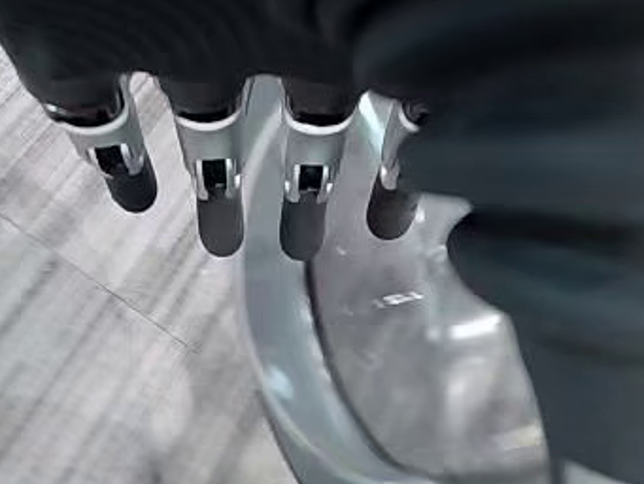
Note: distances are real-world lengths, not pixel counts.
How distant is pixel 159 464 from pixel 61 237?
0.875 feet

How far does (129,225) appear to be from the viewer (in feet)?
2.195

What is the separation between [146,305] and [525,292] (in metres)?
0.627

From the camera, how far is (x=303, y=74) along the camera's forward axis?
0.251 feet

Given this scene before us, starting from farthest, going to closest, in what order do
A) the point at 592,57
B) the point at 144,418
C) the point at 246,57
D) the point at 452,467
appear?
the point at 144,418 → the point at 452,467 → the point at 246,57 → the point at 592,57

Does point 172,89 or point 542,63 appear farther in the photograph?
point 172,89

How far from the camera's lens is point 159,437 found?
61.2 centimetres

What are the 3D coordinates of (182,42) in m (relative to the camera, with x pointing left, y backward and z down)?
(0.018, -0.078, -0.025)

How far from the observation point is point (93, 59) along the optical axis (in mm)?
87

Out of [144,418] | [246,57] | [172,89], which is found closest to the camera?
[246,57]

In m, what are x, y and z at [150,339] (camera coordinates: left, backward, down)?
(0.193, -0.641, 0.109)

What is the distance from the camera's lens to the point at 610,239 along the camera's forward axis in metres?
0.064

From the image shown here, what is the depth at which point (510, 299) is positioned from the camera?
71mm

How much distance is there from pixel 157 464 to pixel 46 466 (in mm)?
115

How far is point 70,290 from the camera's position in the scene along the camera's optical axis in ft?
1.993

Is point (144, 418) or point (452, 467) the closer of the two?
point (452, 467)

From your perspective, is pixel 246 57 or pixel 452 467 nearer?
pixel 246 57

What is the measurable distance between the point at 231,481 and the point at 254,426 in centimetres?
7.0

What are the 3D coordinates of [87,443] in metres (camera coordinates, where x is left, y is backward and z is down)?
(0.241, -0.568, 0.205)

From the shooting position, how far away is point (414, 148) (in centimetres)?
6.9

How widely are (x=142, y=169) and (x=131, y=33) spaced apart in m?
0.094

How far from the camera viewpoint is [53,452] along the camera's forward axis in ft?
1.795

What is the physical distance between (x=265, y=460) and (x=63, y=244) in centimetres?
33.9
